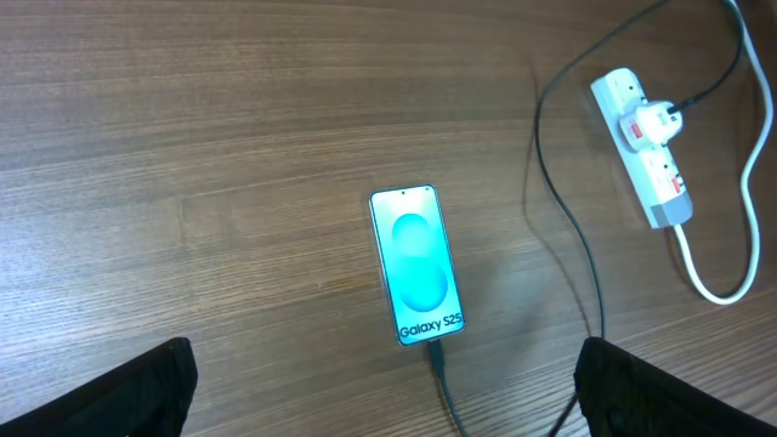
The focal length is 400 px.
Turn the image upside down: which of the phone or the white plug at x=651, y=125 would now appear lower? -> the white plug
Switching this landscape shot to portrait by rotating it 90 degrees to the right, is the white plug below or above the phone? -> below
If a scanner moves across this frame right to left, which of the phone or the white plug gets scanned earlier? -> the white plug
